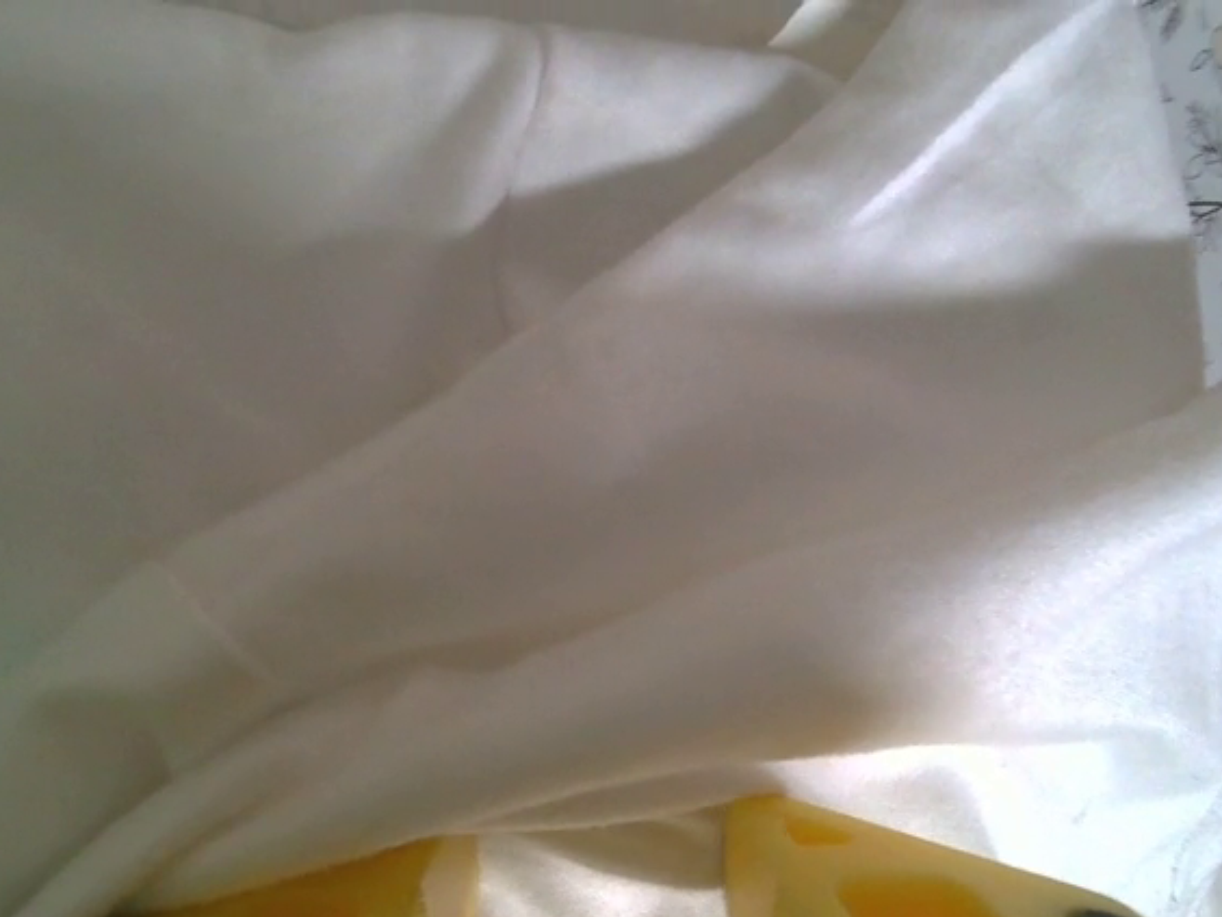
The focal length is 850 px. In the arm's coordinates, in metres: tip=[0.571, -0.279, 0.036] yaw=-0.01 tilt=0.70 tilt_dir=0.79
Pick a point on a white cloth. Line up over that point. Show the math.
White cloth: at (436, 423)
Where the gripper would land: (602, 830)
Error right in the picture ≈ -0.016 m
Error up in the picture ≈ 0.045 m
Picture right, in the arm's axes = (cos(yaw), sin(yaw)) = (cos(-0.01), sin(-0.01)) = (1.000, -0.010)
Picture up, in the arm's axes = (-sin(yaw), cos(yaw)) = (0.010, 1.000)
Move = error right × picture right + error up × picture up = -0.016 × (1.000, -0.010) + 0.045 × (0.010, 1.000) = (-0.016, 0.045) m
Target = tip + move = (0.571, -0.279) + (-0.016, 0.045) = (0.555, -0.234) m
Distance to move = √((-0.016)² + 0.045²) = 0.048 m
Lined up already (within 0.02 m)? 0.048 ≥ 0.02, so no
